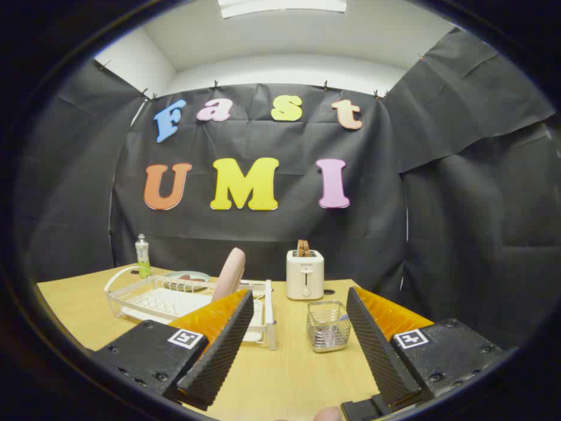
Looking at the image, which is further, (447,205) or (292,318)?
(447,205)

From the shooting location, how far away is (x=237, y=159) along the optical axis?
967 mm

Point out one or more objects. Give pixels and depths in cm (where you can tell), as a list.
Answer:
- pink plate [230,273]
- shallow dish [187,277]
- white dish rack [154,298]: 42.5 cm
- wooden table [297,378]
- white toaster [304,274]: 54.4 cm
- small wire basket [328,326]

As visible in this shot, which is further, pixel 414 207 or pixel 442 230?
pixel 414 207

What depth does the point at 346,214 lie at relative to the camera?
3.056 ft

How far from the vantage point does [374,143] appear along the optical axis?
38.45 inches

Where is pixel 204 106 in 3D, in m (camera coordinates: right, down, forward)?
(-0.517, -0.769, 0.990)

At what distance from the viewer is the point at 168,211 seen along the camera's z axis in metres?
0.93

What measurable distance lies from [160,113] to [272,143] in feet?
2.95

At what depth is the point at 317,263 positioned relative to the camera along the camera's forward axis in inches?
21.58

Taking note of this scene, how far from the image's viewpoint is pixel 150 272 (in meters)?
0.66

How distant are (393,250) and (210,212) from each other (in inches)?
38.56

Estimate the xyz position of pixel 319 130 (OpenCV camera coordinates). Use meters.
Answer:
(0.213, -0.536, 1.003)

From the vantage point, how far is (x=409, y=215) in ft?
2.84

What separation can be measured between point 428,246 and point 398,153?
648 millimetres

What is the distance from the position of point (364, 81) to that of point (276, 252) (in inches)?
61.33

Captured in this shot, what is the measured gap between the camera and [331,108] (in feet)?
3.38

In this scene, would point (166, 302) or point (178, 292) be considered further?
point (178, 292)
